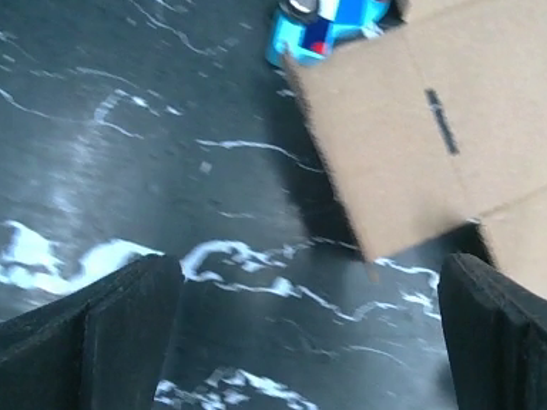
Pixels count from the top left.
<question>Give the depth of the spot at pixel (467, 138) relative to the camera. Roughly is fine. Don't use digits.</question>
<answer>nine inches</answer>
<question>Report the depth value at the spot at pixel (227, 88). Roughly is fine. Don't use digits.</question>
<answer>nine inches</answer>
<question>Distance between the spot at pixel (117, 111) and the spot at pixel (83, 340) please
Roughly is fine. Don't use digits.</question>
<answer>five inches</answer>
